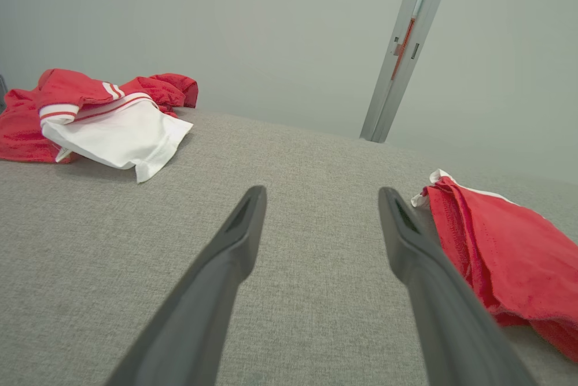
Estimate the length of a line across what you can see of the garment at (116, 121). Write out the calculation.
Actual span ~ 21.0 cm
Endpoints: (5, 102), (186, 133)
Span in pixels = sqrt((186 - 5)**2 + (133 - 102)**2) = 184 px
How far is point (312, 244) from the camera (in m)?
0.246
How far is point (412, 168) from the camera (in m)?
0.407
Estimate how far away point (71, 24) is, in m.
0.635
